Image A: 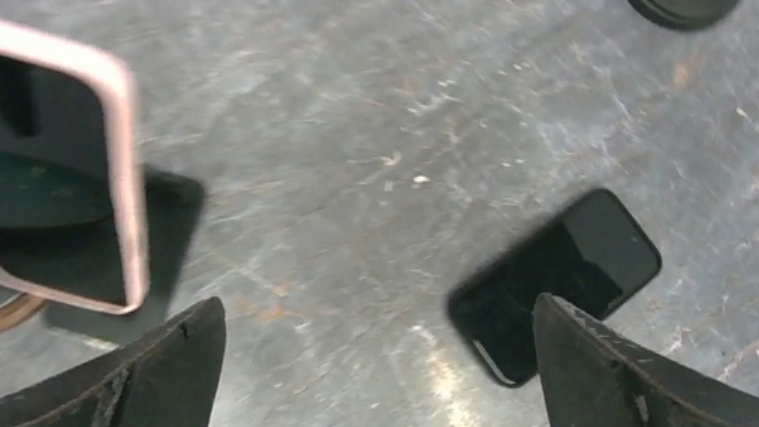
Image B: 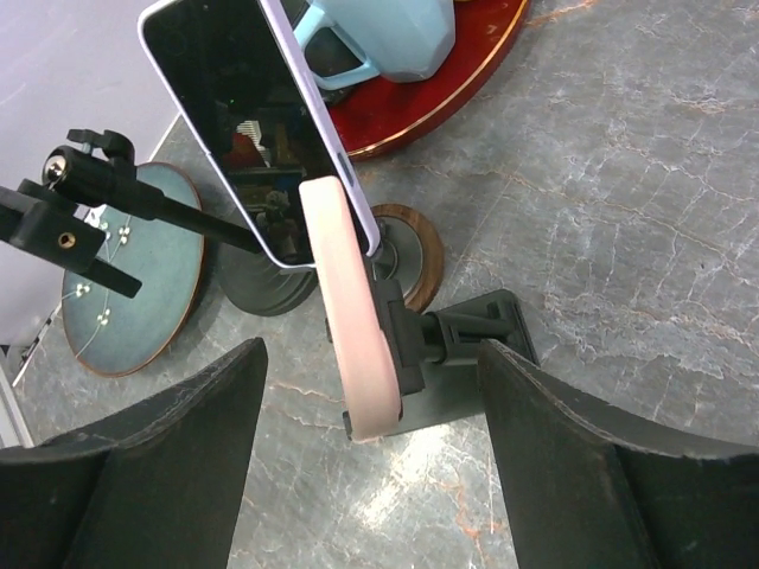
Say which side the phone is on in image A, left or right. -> Right.
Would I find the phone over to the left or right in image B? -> Left.
